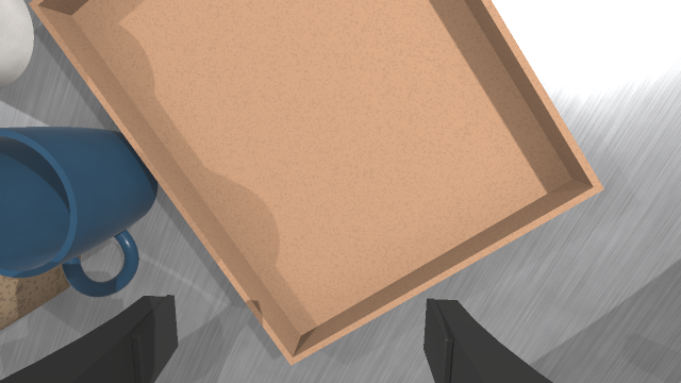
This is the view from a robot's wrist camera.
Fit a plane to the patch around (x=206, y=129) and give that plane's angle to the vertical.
approximately 90 degrees
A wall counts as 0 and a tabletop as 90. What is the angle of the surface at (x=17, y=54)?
approximately 0 degrees
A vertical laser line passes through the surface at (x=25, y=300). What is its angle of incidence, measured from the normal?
approximately 88 degrees
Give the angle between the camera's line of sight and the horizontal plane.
approximately 77 degrees
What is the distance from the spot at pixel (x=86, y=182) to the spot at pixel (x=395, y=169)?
approximately 7.7 inches
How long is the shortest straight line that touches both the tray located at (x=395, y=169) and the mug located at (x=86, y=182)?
approximately 0.3 inches
